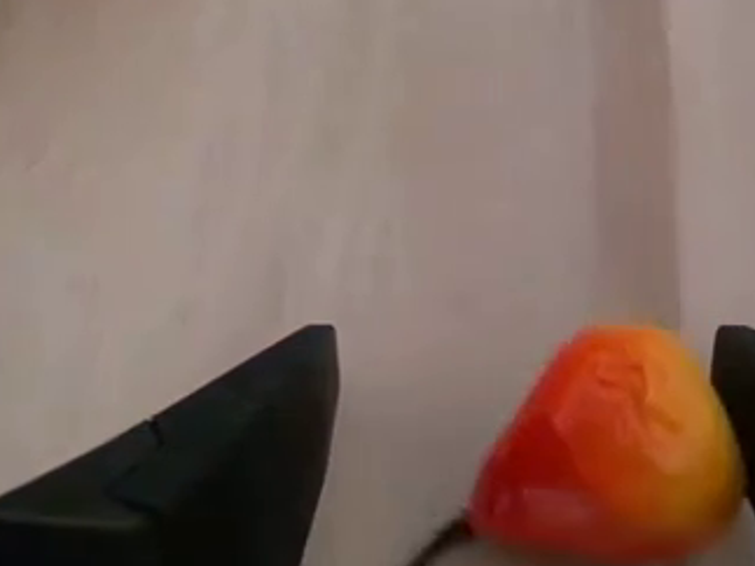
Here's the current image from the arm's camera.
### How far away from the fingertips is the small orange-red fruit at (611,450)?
0.023 m

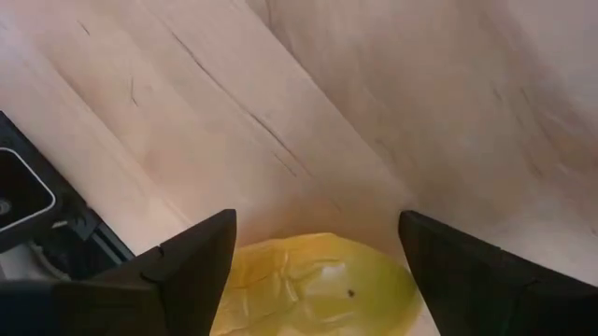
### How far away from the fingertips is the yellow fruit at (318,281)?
0.021 m

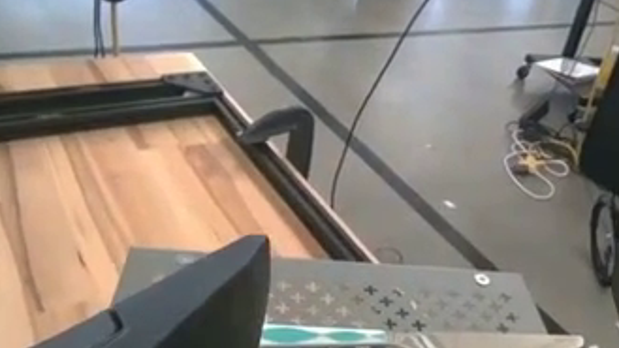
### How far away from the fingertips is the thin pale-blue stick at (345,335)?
0.211 m

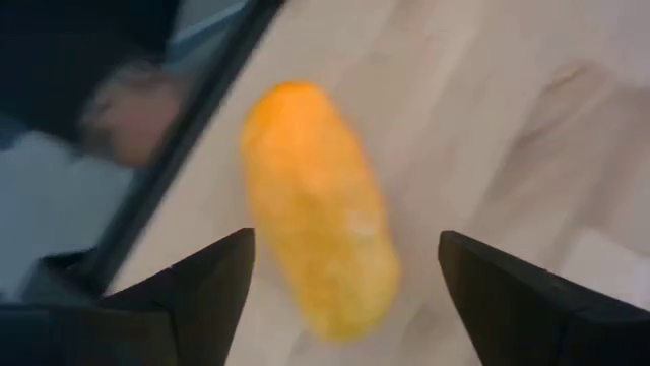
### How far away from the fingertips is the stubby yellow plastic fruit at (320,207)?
0.029 m

